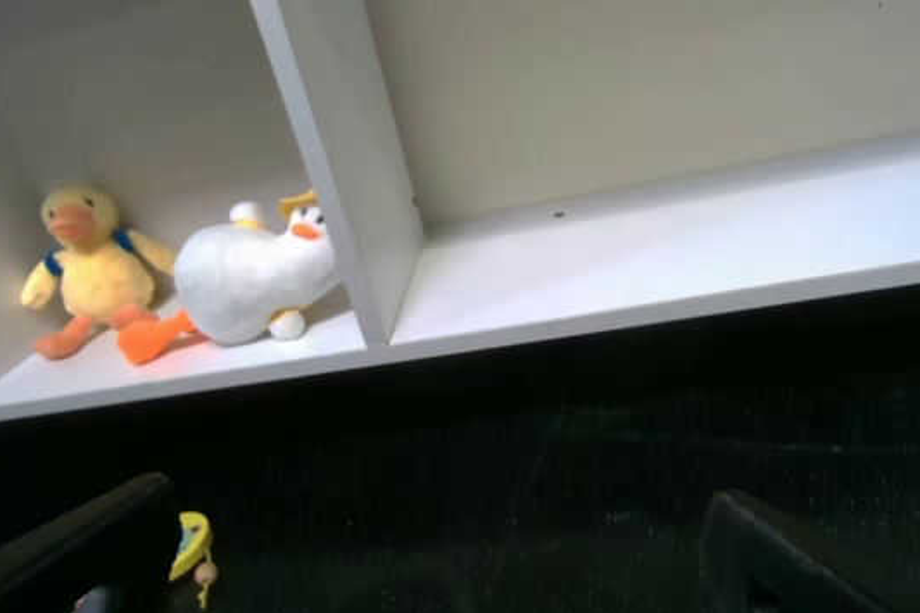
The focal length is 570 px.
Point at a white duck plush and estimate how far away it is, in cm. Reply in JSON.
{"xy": [252, 275], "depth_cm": 34.1}
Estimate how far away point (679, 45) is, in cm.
42.8
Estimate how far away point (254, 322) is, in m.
0.356
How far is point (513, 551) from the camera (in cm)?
28.7
